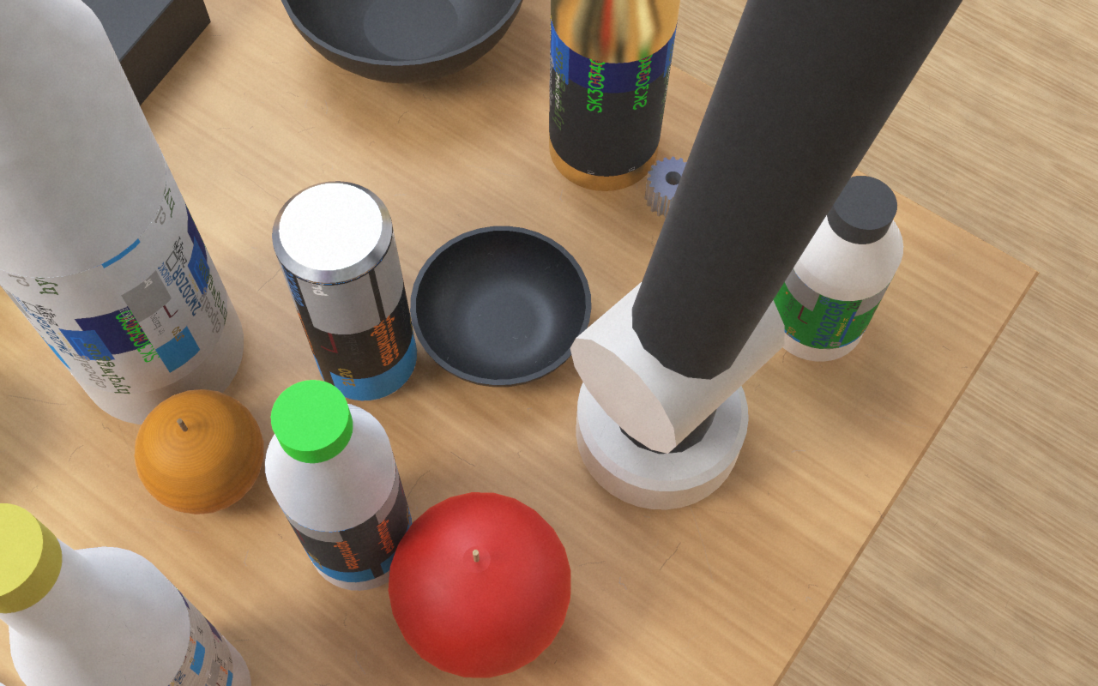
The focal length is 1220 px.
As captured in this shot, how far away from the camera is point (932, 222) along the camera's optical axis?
69.8 centimetres

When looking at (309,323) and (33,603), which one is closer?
(33,603)

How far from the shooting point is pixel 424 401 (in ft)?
2.118

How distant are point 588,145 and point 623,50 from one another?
0.268 feet

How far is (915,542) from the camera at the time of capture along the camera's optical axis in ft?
4.613

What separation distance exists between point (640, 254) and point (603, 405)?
0.493 ft

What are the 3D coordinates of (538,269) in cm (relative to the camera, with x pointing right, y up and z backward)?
(-0.6, 4.0, -67.2)

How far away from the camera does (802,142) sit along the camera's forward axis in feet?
1.116

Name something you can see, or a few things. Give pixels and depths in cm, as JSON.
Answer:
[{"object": "bowl", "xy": [500, 305], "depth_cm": 66.7}]

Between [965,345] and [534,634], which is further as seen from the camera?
[965,345]

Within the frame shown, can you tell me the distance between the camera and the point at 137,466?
0.585 meters

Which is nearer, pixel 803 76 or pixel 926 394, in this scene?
pixel 803 76

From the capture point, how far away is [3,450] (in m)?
0.631

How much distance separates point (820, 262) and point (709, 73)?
1.178 metres

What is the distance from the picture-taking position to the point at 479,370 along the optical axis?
25.40 inches

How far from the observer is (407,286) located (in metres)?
0.677

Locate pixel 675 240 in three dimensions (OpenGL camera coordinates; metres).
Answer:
(0.045, 0.036, -0.432)

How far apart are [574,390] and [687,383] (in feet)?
0.474
